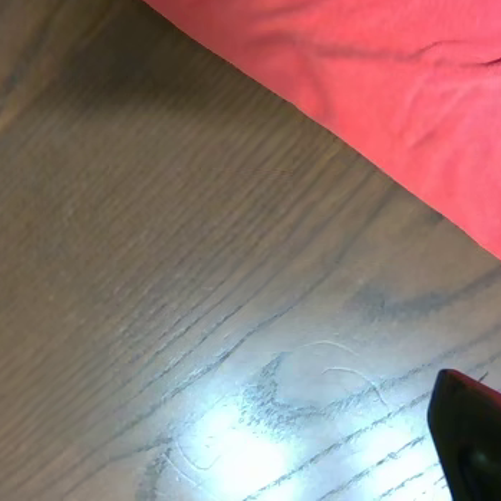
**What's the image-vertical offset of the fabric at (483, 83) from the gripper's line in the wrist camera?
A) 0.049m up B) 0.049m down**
A) 0.049m up

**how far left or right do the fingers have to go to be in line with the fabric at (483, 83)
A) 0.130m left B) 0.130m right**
B) 0.130m right

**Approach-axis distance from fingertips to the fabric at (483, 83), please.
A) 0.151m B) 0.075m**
A) 0.151m

